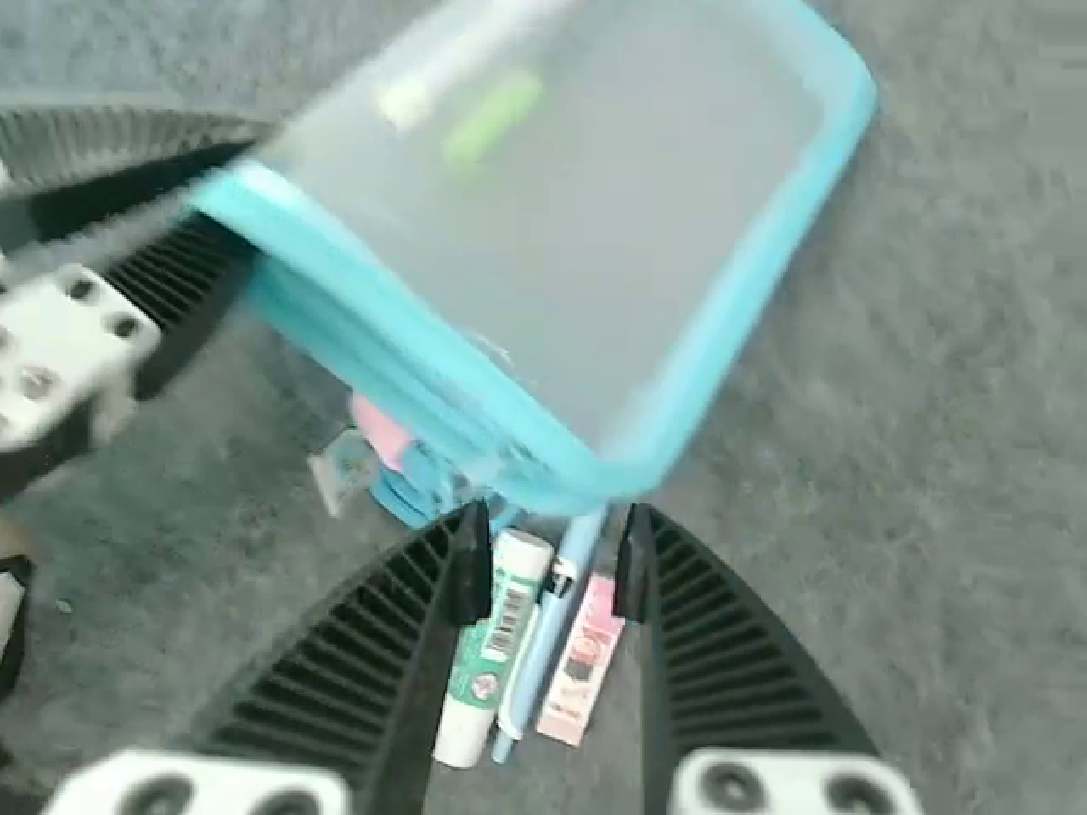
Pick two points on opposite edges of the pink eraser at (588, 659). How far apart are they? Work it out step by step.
Physical size ≈ 1.6 cm
Endpoints: (565, 651), (606, 666)
Size in the image = √((606 - 565)² + (666 - 651)²) = 44 px
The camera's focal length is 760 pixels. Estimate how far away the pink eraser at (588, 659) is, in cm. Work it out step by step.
Distance from the camera = focal length × physical size / size in the image = 760 × 1.6 / 44 = 27.6 cm
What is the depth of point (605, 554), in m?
0.282
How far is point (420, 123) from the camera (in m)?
0.214
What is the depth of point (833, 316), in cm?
28.8
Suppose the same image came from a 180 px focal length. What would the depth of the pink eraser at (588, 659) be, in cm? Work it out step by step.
Distance from the camera = focal length × physical size / size in the image = 180 × 1.6 / 44 = 6.5 cm
